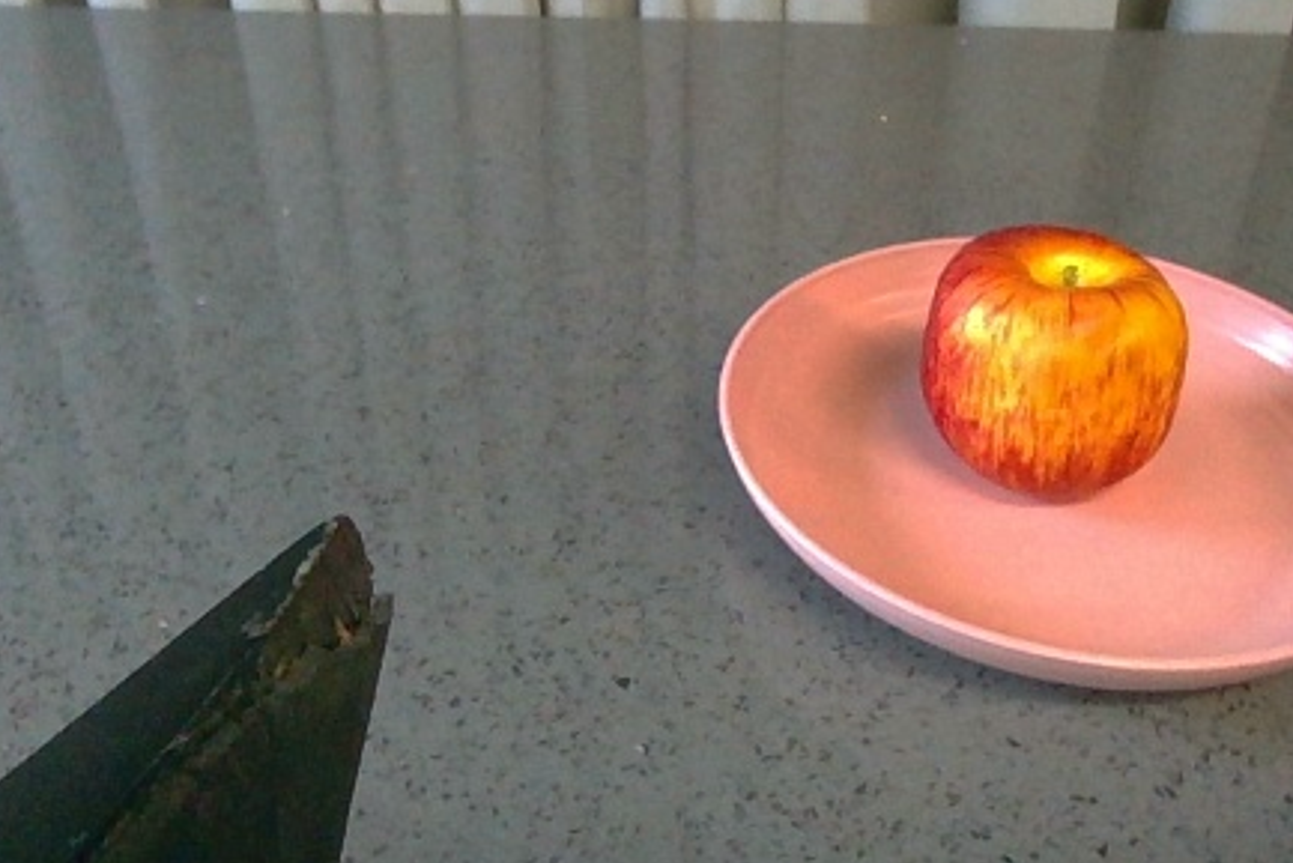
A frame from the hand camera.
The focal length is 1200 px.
which way does the plate near (834, 479) need to move to get to the apple? left or right?
Right
is the apple narrow enough for a gripper opening of 51 millimetres? True or false?
False
